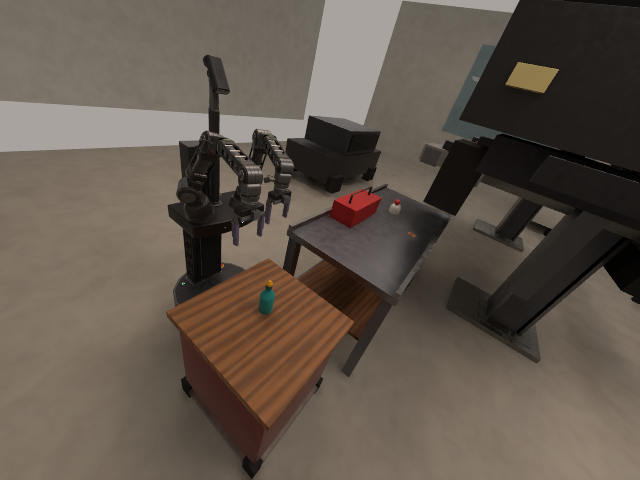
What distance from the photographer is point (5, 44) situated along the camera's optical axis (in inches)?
167.63

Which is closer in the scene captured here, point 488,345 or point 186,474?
point 186,474

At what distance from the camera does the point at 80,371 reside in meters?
1.43

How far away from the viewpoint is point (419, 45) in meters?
7.57

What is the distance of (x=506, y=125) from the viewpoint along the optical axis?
136.9 cm

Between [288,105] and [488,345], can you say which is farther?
[288,105]

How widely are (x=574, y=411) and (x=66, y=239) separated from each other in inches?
184.75

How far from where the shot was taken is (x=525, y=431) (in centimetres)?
176.7

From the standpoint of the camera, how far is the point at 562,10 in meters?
1.12

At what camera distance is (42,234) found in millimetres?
2189

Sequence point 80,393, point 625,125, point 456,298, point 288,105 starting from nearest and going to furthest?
point 625,125 < point 80,393 < point 456,298 < point 288,105

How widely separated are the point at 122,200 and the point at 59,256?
106.0cm

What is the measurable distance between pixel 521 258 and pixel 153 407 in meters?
5.43

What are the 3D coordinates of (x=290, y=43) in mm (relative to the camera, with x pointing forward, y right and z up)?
(8721, -1074, 7154)

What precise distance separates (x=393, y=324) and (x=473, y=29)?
8.85 meters

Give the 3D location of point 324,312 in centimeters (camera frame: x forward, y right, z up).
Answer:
(128.2, 2.4, -38.8)

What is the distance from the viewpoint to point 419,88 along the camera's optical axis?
7.95 metres

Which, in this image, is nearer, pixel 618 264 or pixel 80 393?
pixel 80 393

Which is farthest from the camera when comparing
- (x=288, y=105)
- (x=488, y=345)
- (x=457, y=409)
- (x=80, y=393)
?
(x=288, y=105)

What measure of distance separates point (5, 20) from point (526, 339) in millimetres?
9139

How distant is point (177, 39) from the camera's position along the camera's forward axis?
6.12 m

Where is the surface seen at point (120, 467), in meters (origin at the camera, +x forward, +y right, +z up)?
(1.159, -0.965, -1.101)

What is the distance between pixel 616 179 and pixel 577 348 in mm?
2541
